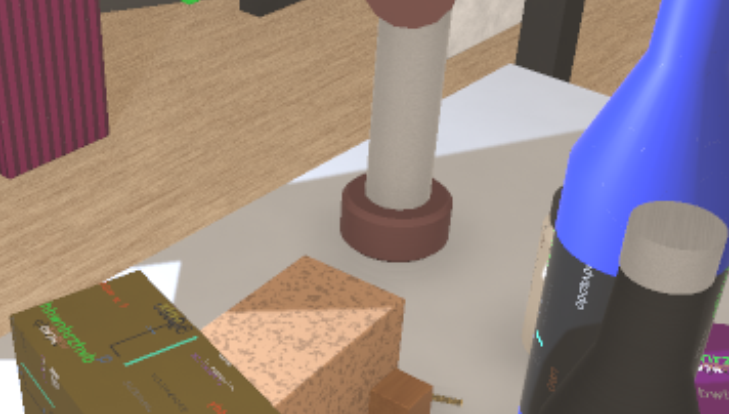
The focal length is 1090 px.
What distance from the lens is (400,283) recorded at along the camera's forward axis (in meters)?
0.735

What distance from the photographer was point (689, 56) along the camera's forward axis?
458 mm

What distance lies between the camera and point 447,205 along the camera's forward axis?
0.758m

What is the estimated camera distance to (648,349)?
1.252 ft
